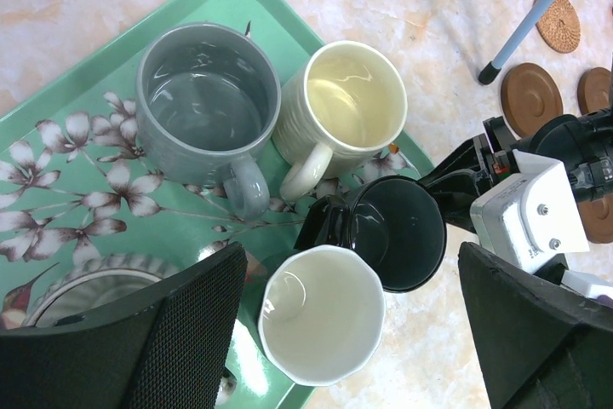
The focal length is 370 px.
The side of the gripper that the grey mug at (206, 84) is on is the left.
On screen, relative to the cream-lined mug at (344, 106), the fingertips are lower.
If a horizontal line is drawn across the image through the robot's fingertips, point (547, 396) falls below it.
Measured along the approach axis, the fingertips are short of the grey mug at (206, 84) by 20 centimeters.
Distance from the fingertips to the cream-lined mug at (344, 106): 24 centimeters.
